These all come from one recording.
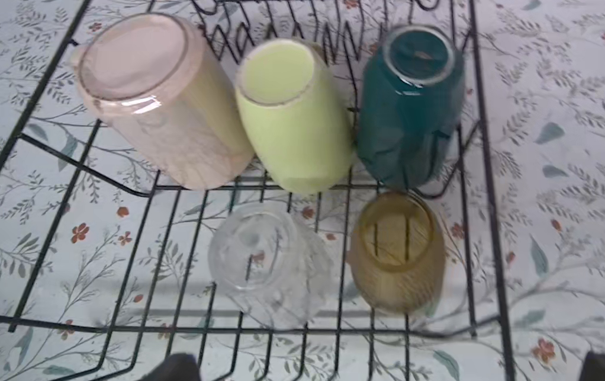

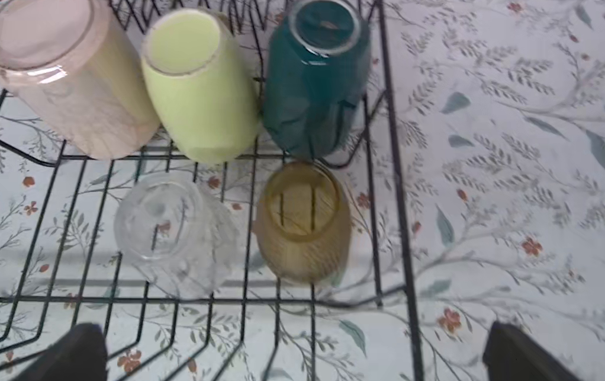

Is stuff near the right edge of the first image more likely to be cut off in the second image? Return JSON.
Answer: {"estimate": "no"}
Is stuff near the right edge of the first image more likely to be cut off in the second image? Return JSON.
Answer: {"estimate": "no"}
